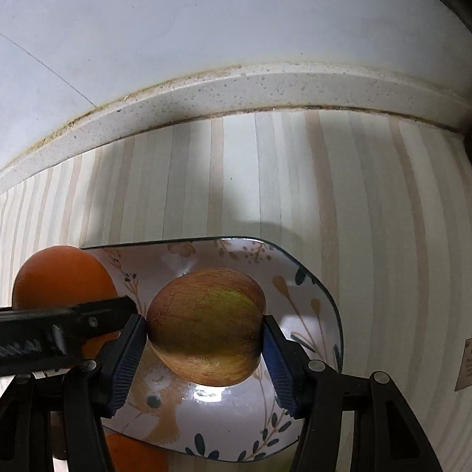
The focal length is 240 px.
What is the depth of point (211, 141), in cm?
18.6
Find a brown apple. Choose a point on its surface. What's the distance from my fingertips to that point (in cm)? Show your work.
Where the fingertips would meet: at (203, 324), depth: about 12.9 cm
Brown apple: at (205, 317), depth: about 9.7 cm
Forward = object depth - fingertip depth = 9.7 - 12.9 = -3.2 cm
Right of the fingertips: about 0.1 cm
Down from the fingertips: about -1.2 cm
Total distance = sqrt(forward^2 + right^2 + down^2) = sqrt((-3.2)^2 + 0.1^2 + (-1.2)^2) = 3.4 cm
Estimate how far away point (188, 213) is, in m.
0.184
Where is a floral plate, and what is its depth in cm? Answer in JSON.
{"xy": [239, 423], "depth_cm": 13.7}
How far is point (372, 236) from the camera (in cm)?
13.5
